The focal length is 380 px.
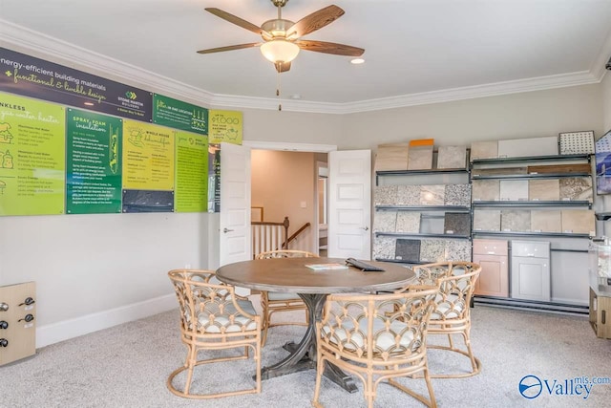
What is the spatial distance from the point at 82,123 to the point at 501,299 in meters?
4.81

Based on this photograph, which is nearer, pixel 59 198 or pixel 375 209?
pixel 59 198

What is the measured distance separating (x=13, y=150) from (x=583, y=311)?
5683 millimetres

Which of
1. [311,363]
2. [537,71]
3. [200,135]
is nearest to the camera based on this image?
[311,363]

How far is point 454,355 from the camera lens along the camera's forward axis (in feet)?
9.93

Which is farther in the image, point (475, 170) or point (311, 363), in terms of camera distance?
point (475, 170)

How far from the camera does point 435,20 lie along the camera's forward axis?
3016mm

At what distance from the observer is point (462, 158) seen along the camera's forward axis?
467 cm

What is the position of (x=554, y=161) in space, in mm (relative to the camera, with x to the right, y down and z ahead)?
(2837, -479, 4363)

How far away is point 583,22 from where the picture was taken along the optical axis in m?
3.04

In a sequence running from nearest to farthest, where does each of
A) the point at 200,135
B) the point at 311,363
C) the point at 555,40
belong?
the point at 311,363 < the point at 555,40 < the point at 200,135

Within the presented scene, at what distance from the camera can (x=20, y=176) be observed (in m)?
3.16

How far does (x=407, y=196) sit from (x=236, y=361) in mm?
3009

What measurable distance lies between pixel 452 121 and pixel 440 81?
632 millimetres

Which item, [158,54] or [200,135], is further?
[200,135]

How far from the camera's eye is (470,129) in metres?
4.79

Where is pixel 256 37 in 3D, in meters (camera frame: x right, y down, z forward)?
(-0.44, -1.48, 3.42)

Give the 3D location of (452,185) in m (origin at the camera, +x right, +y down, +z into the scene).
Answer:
(1.80, -0.22, 4.70)

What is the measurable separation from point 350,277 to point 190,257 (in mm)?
2901

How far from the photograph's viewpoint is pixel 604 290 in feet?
10.2

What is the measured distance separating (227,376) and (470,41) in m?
3.40

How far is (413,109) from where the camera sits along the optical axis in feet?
16.8

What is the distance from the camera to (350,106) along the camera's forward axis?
17.8ft
